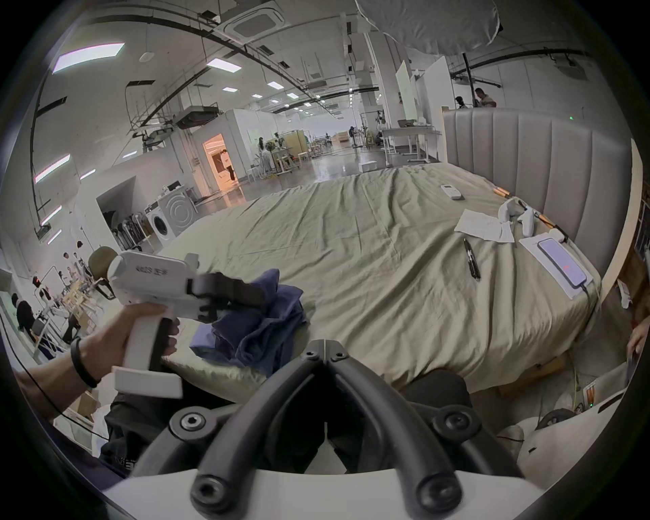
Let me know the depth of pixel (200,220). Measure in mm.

1293 mm or so.

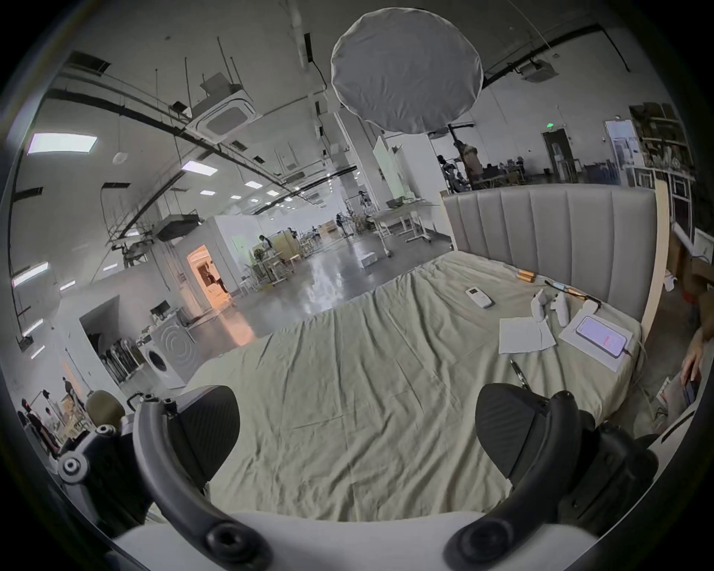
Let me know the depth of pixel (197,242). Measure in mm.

6006 mm or so.

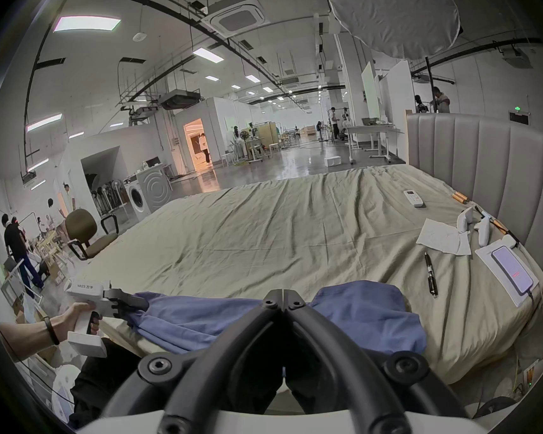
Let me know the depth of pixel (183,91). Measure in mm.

5305 mm or so.

